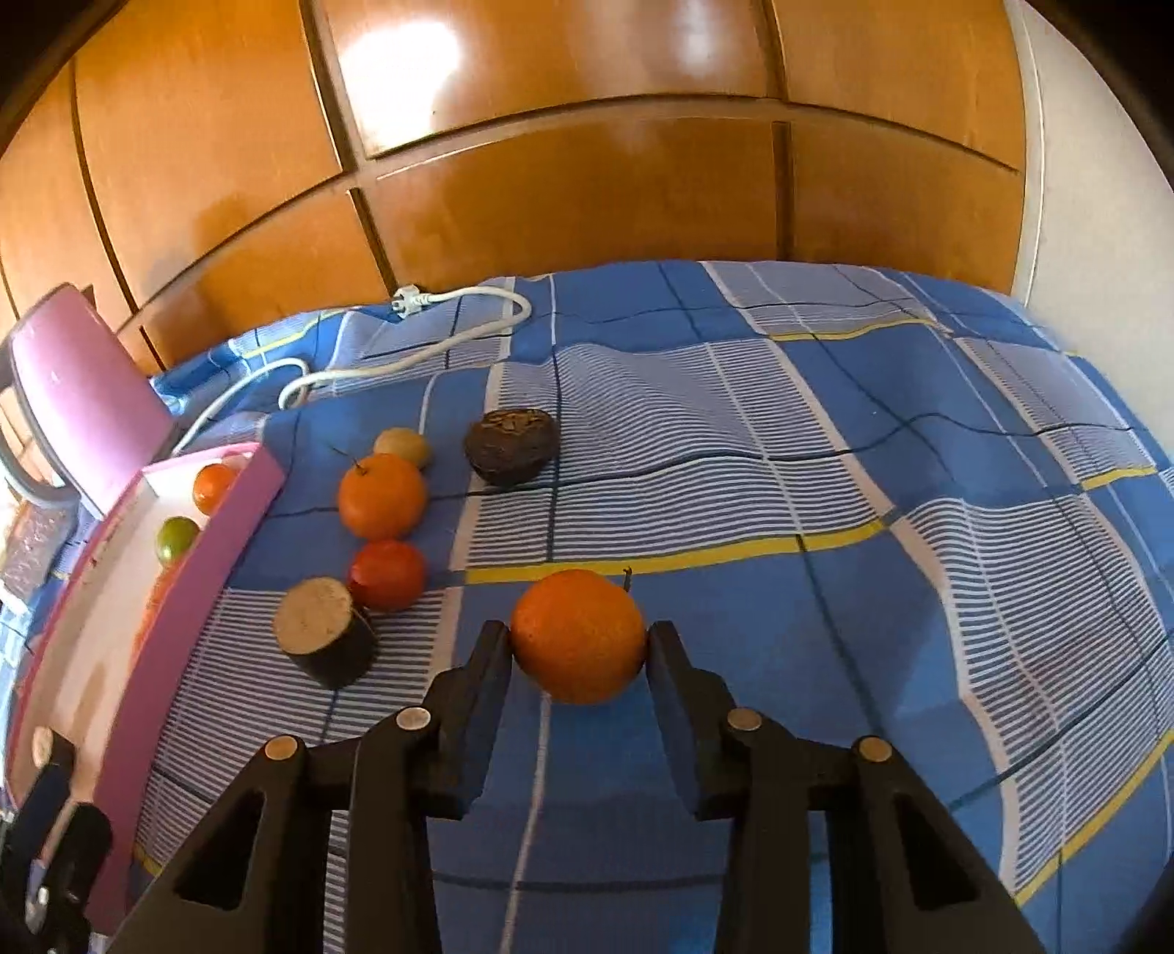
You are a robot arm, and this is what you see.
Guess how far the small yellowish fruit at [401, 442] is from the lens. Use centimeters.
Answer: 21 cm.
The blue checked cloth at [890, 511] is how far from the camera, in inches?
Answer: 6 in.
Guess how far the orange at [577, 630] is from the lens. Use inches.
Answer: 4 in.
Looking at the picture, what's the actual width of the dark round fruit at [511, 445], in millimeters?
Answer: 42 mm.
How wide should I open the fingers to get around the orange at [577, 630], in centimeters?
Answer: 4 cm.
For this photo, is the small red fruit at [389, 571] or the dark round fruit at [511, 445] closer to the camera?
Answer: The small red fruit.
